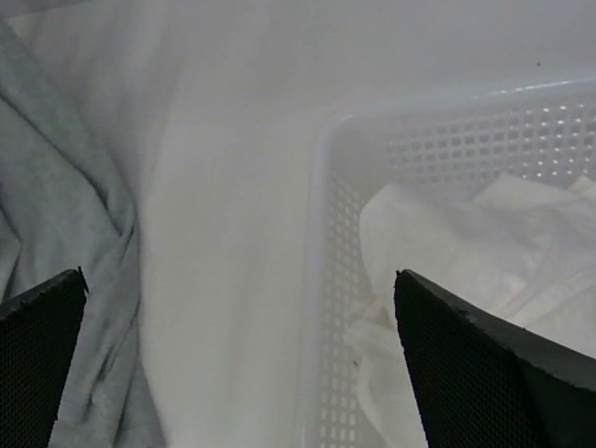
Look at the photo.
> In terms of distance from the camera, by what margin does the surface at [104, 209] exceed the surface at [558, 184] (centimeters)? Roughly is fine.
12 cm
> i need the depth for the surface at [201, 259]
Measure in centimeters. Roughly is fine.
52 cm
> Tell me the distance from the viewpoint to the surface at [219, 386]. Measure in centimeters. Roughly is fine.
46 cm
